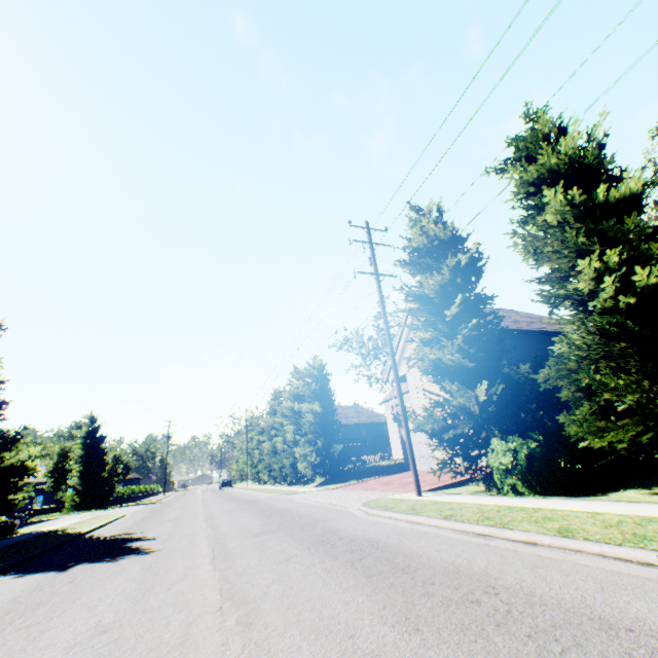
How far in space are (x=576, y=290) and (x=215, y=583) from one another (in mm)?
9800

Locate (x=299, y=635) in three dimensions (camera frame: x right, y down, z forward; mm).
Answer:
(-265, 2773, 2973)

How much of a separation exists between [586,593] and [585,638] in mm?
944

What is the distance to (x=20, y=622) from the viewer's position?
416 centimetres

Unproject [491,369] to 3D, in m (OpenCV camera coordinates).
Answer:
(6.16, 1.53, 12.43)

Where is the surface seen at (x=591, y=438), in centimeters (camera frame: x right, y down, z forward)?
(591, 246, 740)

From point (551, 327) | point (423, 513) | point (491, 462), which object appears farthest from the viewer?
point (551, 327)

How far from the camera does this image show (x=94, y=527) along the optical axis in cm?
1398

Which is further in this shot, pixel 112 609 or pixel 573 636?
pixel 112 609

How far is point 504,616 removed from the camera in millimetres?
2898

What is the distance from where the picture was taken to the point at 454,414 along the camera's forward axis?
44.5 feet

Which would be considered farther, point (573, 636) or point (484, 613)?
point (484, 613)

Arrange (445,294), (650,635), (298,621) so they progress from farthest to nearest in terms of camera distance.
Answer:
(445,294) → (298,621) → (650,635)

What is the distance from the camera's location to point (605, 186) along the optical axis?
8031mm

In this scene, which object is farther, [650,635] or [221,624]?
[221,624]

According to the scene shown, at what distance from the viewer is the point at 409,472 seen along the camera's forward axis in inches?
880

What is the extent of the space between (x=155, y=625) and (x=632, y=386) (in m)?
8.65

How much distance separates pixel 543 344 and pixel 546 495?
13.4 metres

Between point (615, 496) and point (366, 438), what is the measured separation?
56.1 meters

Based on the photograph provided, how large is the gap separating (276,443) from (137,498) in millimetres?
22737

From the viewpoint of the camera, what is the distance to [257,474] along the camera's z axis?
49.5m

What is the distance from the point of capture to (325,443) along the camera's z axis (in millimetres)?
26734

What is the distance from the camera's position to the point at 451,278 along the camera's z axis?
13.1 meters
